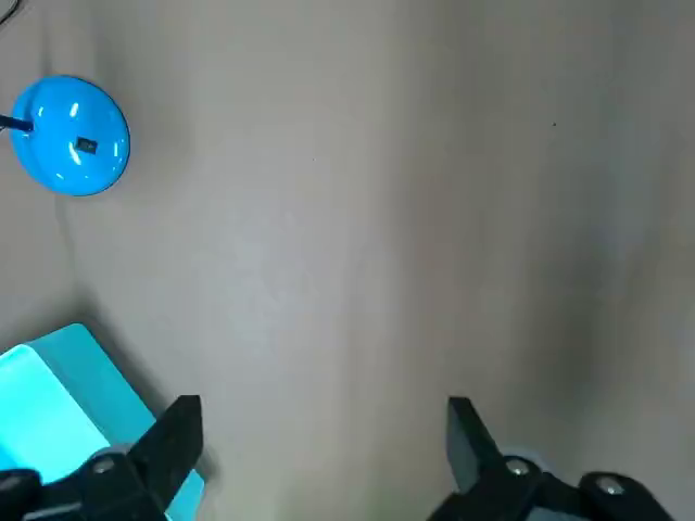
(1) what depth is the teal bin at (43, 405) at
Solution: 59.3 centimetres
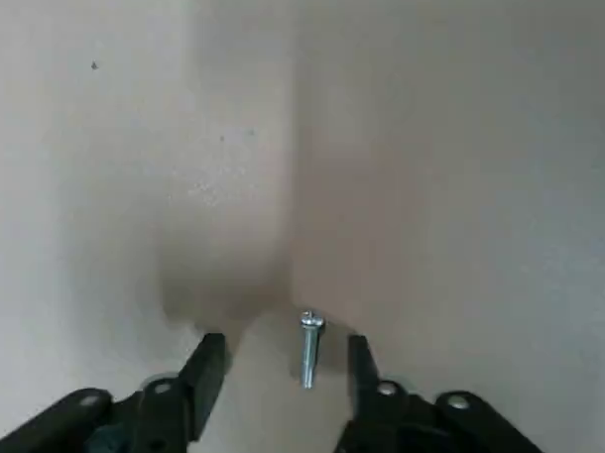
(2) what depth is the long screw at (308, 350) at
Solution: 15.4 centimetres
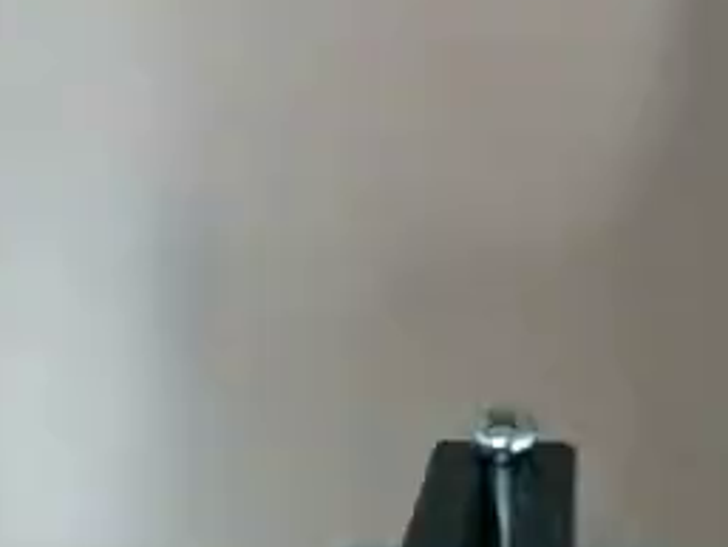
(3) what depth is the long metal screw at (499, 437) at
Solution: 15.0 centimetres
